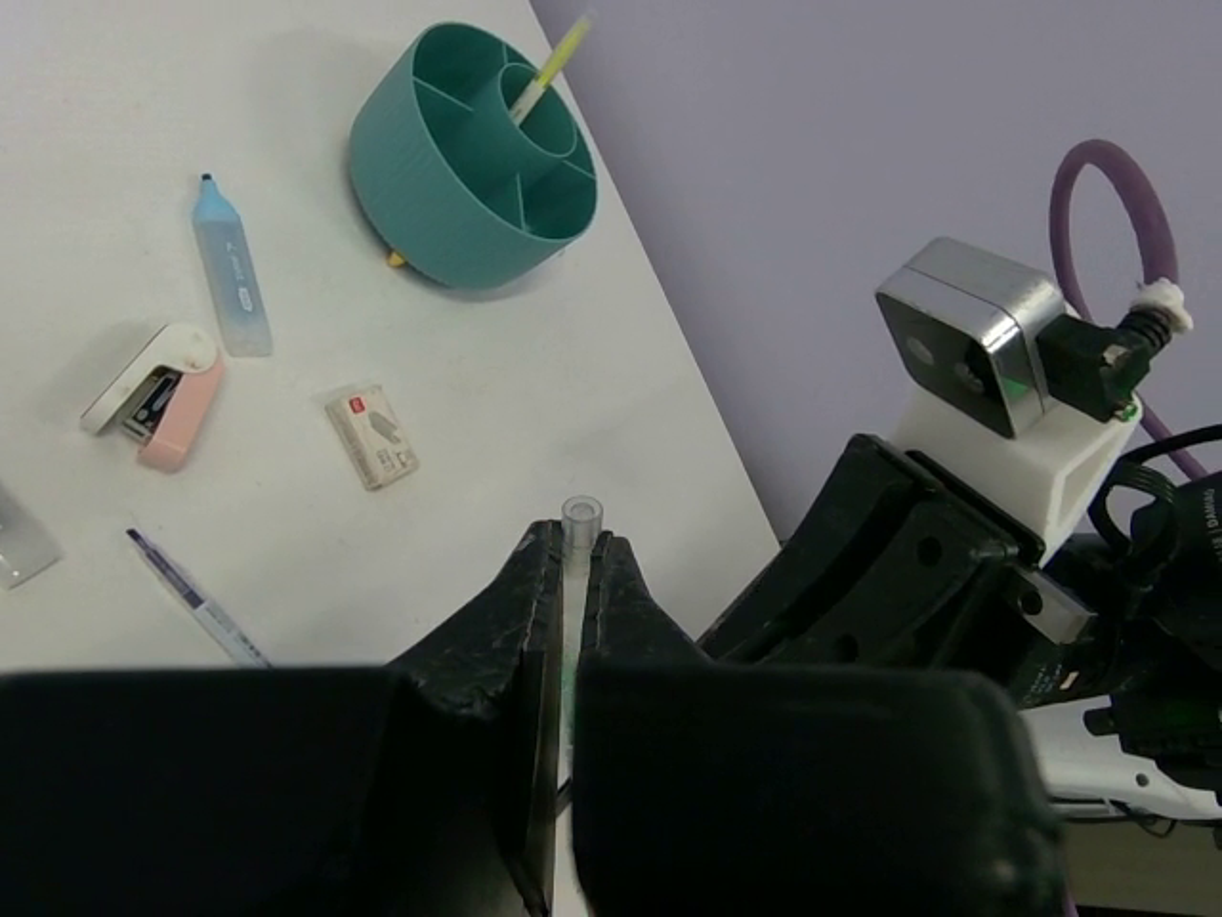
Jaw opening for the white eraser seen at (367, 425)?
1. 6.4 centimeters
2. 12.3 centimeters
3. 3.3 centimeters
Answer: 3
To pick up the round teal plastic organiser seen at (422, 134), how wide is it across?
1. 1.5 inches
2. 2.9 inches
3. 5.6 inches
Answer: 3
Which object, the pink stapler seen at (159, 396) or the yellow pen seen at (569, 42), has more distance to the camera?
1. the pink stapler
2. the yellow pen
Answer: 2
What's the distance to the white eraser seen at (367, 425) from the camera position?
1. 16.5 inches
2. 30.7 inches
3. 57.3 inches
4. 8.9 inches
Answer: 1
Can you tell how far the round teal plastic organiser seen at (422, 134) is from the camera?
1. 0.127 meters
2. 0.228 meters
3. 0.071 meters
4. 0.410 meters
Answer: 4
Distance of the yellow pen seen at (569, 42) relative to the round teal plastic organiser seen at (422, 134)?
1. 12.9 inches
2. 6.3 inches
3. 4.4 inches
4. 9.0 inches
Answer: 3
